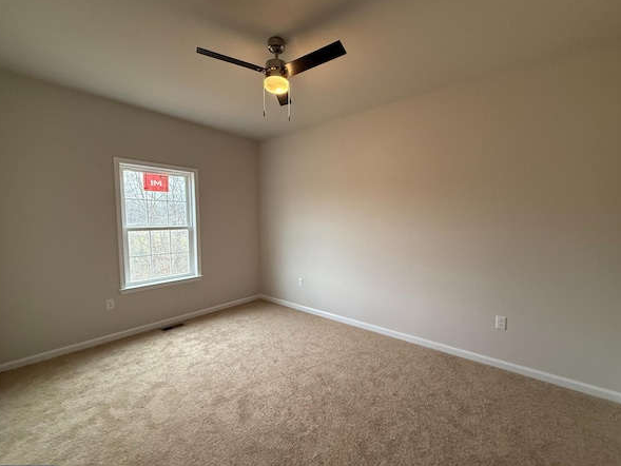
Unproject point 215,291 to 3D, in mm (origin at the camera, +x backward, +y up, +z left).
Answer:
(-4138, -889, 1428)

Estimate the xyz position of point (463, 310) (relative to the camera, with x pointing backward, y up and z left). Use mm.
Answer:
(-2716, -779, -1529)

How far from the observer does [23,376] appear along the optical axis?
2397 millimetres

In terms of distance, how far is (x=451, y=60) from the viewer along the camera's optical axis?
2.28m

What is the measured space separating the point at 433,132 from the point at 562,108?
0.98 m

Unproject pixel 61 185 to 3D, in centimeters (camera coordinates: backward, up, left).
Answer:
(-279, 47, 249)

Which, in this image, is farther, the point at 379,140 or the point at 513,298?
the point at 379,140

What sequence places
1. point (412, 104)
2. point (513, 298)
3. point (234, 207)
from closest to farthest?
1. point (513, 298)
2. point (412, 104)
3. point (234, 207)

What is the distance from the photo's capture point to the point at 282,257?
175 inches

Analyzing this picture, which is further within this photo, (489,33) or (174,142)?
(174,142)

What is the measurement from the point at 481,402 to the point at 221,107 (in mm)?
3775

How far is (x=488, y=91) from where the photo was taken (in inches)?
98.4

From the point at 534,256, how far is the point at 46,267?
14.8 feet

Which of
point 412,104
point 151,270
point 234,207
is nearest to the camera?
point 412,104

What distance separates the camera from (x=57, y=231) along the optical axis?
9.08 ft

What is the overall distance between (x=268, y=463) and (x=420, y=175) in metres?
2.78

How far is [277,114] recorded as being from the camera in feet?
11.3

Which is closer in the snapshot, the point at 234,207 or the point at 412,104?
the point at 412,104

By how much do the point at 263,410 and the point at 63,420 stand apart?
1355 millimetres

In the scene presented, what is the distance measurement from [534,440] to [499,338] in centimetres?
96

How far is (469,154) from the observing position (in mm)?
2629

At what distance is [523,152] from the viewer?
2.36 meters

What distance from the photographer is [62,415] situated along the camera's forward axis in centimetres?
192
